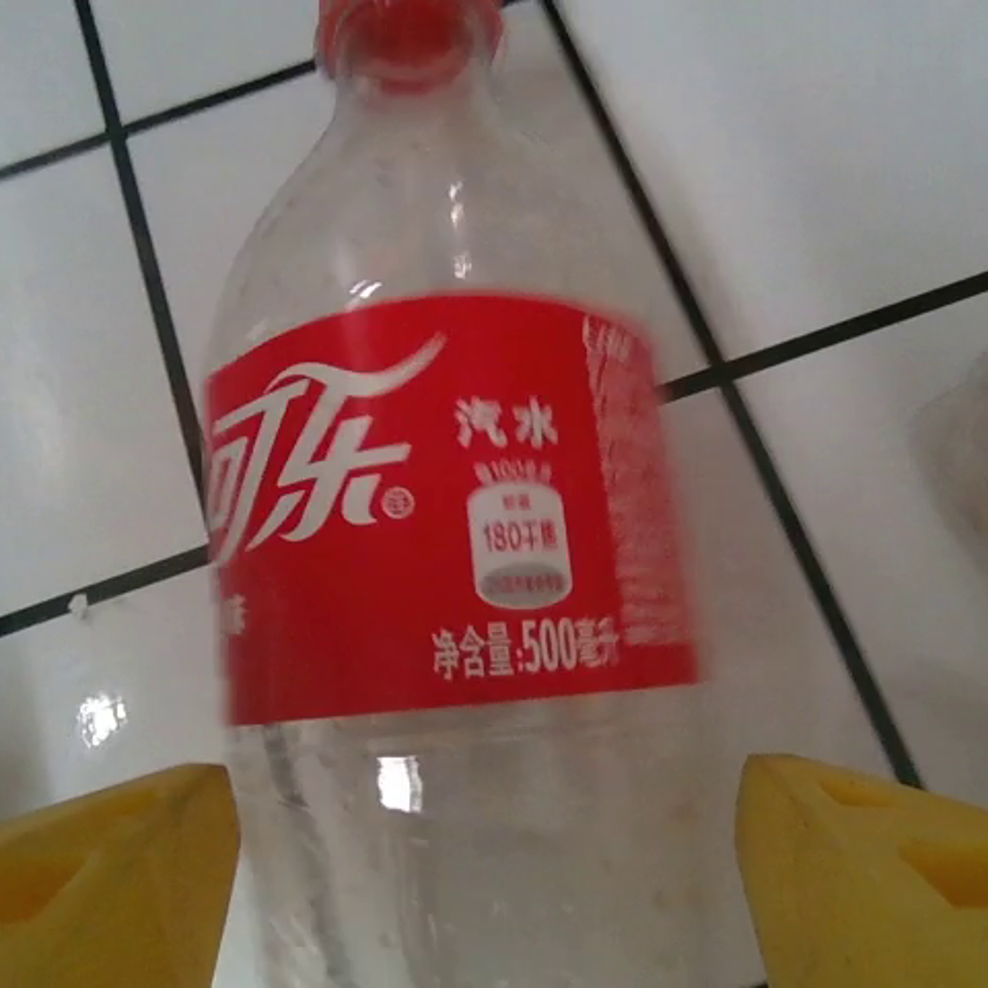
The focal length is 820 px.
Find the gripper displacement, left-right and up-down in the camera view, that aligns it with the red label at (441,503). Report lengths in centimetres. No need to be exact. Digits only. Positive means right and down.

(0, -3)

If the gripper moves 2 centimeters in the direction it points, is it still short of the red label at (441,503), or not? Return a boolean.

False

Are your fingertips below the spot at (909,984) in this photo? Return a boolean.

False

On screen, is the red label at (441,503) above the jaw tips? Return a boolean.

True

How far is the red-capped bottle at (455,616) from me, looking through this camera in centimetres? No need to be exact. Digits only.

8

